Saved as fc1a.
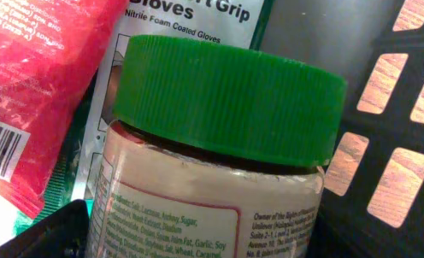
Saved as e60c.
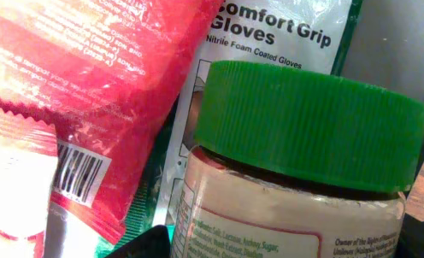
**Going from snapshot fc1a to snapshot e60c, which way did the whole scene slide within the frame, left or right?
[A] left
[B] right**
B

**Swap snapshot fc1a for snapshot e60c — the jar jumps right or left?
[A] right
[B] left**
A

